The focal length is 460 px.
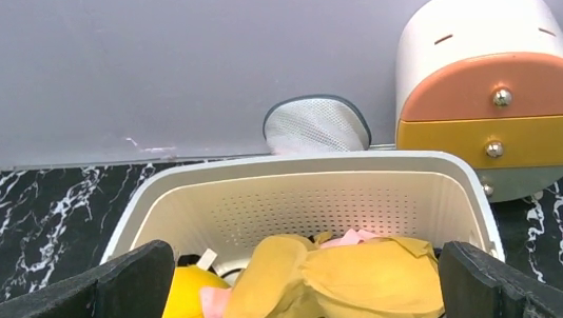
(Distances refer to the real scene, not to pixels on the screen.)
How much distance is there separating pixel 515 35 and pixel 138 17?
49.6cm

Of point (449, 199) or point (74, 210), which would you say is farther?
point (74, 210)

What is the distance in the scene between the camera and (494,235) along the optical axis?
38.5 centimetres

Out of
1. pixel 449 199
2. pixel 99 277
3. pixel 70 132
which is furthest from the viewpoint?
pixel 70 132

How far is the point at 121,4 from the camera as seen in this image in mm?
670

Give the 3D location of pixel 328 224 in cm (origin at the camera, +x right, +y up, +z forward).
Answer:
(5.9, -8.1, 55.6)

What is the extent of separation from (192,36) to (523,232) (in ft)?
1.78

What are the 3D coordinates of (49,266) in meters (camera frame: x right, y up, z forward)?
(-0.354, -0.167, 0.725)

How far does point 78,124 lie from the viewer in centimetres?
84.2

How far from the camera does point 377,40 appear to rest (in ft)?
2.13

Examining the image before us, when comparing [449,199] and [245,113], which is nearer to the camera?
[449,199]

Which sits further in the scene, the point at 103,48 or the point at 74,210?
the point at 74,210

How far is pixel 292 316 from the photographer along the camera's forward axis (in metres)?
0.41

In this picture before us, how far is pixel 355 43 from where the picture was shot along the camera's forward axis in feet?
2.16

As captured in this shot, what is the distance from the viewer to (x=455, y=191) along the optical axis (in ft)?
1.50

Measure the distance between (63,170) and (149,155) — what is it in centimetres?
16.3

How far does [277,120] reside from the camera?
0.64 metres

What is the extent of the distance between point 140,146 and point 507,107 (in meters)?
0.62

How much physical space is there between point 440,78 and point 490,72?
0.05 meters

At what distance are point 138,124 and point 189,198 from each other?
325 millimetres

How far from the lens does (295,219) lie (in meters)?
0.56

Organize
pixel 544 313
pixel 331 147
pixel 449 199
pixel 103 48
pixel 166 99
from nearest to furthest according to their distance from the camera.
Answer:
pixel 544 313, pixel 449 199, pixel 331 147, pixel 103 48, pixel 166 99

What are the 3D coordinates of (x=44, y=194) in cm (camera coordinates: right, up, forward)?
(-41.1, -6.4, 83.9)
